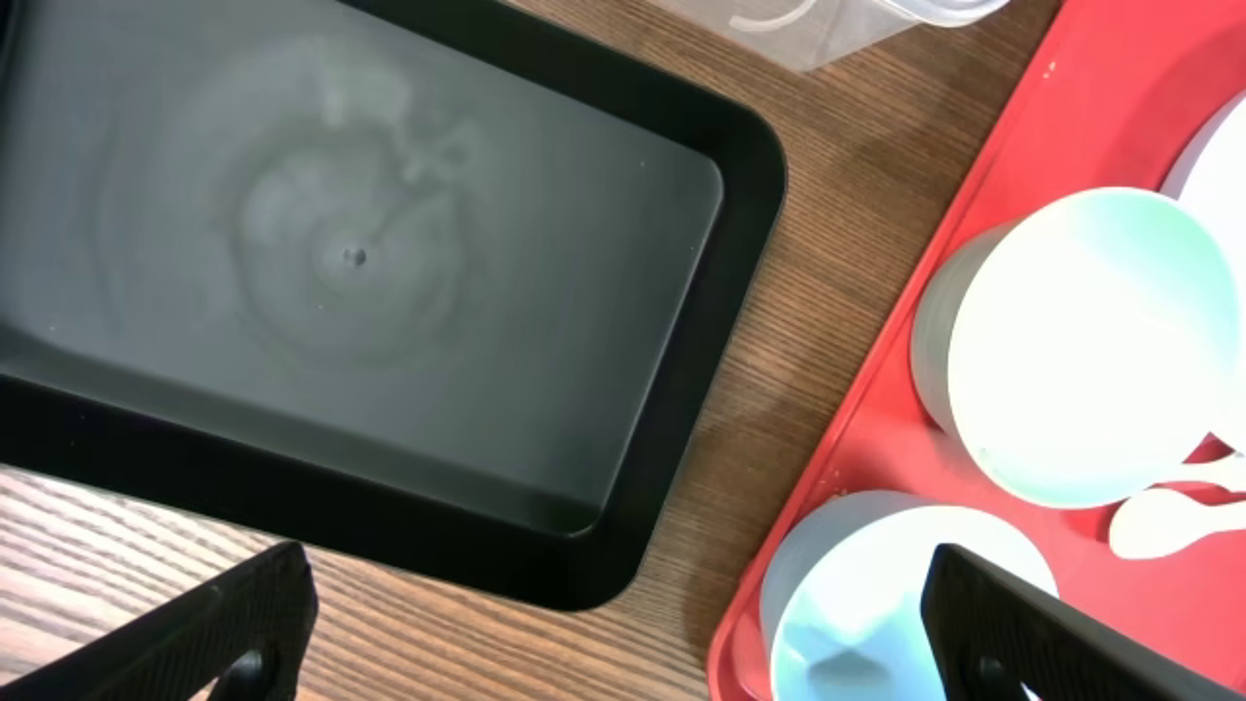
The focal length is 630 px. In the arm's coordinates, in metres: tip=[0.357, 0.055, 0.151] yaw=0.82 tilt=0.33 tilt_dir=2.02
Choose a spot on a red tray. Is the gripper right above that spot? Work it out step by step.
Red tray: pixel (1136, 71)
Where the gripper would land: (570, 377)
Gap right in the image ~ 0.236 m
Gap up in the image ~ 0.128 m
Image right, in the arm's axes = (cos(yaw), sin(yaw)) = (cos(0.82), sin(0.82)) = (0.682, 0.731)
Image up, in the arm's axes = (-sin(yaw), cos(yaw)) = (-0.731, 0.682)
Move = gap right * image right + gap up * image up = 0.236 * (0.682, 0.731) + 0.128 * (-0.731, 0.682) = (0.067, 0.260) m
Target = tip + move = (0.357, 0.055) + (0.067, 0.260) = (0.424, 0.315) m
Distance to move = sqrt(0.067**2 + 0.260**2) = 0.268 m
Lined up (within 0.02 m)? 0.268 >= 0.02, so no
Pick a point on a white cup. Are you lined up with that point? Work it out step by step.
White cup: pixel (1075, 328)
Where the gripper would land: (570, 377)
Gap right in the image ~ 0.219 m
Gap up in the image ~ 0.021 m
Image right, in the arm's axes = (cos(yaw), sin(yaw)) = (cos(0.82), sin(0.82)) = (0.682, 0.731)
Image up, in the arm's axes = (-sin(yaw), cos(yaw)) = (-0.731, 0.682)
Move = gap right * image right + gap up * image up = 0.219 * (0.682, 0.731) + 0.021 * (-0.731, 0.682) = (0.134, 0.174) m
Target = tip + move = (0.357, 0.055) + (0.134, 0.174) = (0.491, 0.229) m
Distance to move = sqrt(0.134**2 + 0.174**2) = 0.220 m
Lined up (within 0.02 m)? 0.220 >= 0.02, so no
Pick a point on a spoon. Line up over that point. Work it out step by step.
Spoon: pixel (1161, 518)
Where the gripper would land: (570, 377)
Gap right in the image ~ 0.275 m
Gap up in the image ~ -0.069 m
Image right, in the arm's axes = (cos(yaw), sin(yaw)) = (cos(0.82), sin(0.82)) = (0.682, 0.731)
Image up, in the arm's axes = (-sin(yaw), cos(yaw)) = (-0.731, 0.682)
Move = gap right * image right + gap up * image up = 0.275 * (0.682, 0.731) + (-0.069) * (-0.731, 0.682) = (0.238, 0.154) m
Target = tip + move = (0.357, 0.055) + (0.238, 0.154) = (0.595, 0.209) m
Distance to move = sqrt(0.238**2 + 0.154**2) = 0.283 m
Lined up before the move (within 0.02 m)? 0.283 >= 0.02, so no
